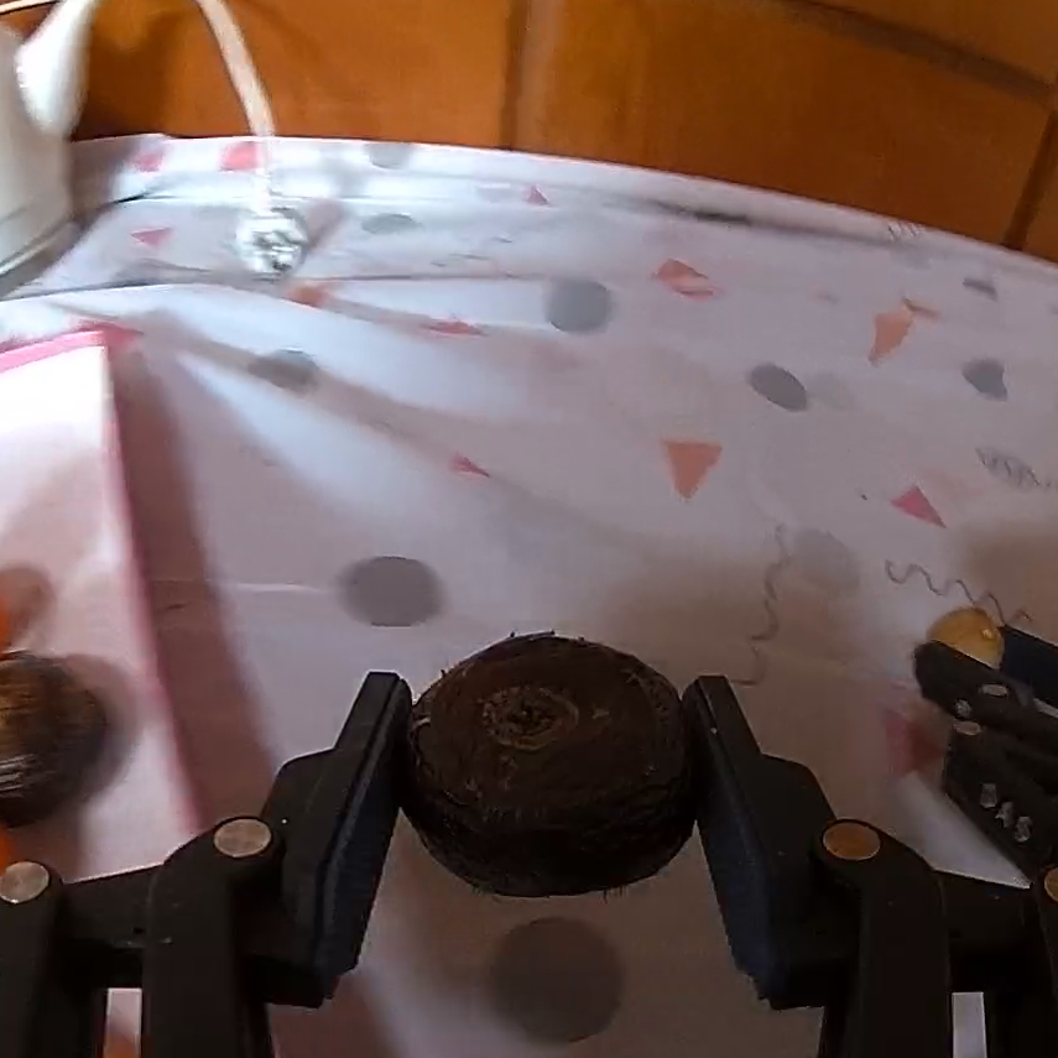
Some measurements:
Measure the width of the dark wrinkled fruit seen at (546, 754) from the image.
(A) 2.4cm (B) 4.0cm (C) 1.5cm
B
How far into the scene is the dark wrinkled fruit seen at (546, 754), counting from the camera?
(A) 14.8cm (B) 6.7cm (C) 9.9cm
C
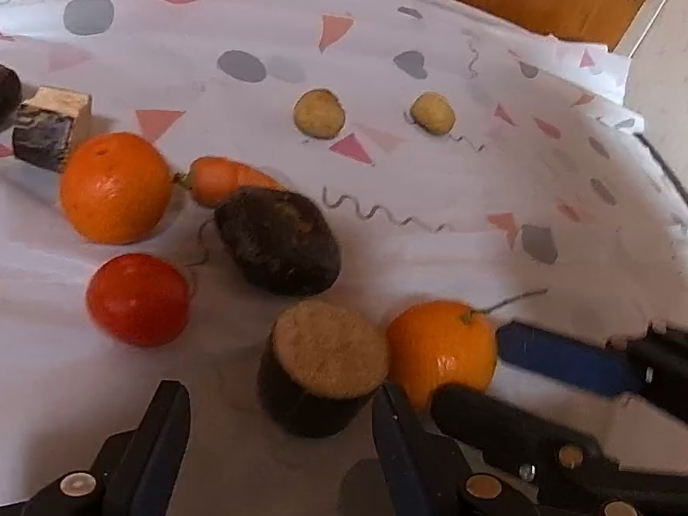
Measure the width of the tomato from the image.
(A) 4.7cm (B) 1.9cm (C) 7.3cm (D) 3.0cm
D
How far into the scene is the carrot, counting from the camera?
(A) 18.0cm (B) 9.2cm
A
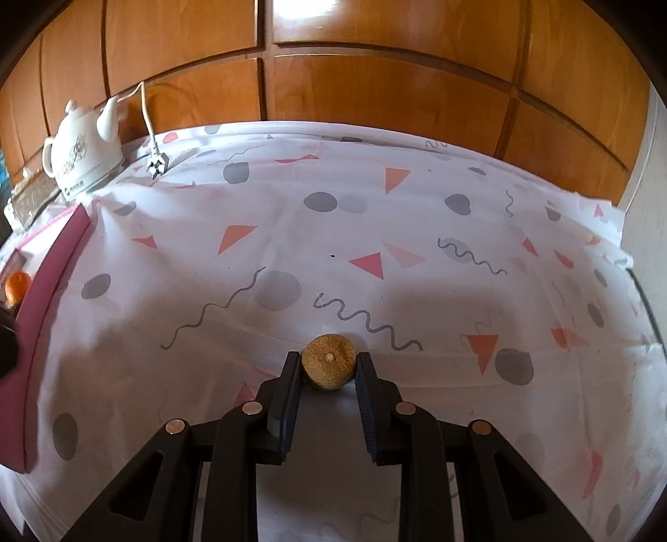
Measure the width of the small tan round fruit seen at (327, 360) from the image.
(A) 2.4cm (B) 4.7cm
A
How far into the scene is the small tan round fruit seen at (327, 360), counting from the camera?
(A) 6.0cm (B) 10.9cm
B
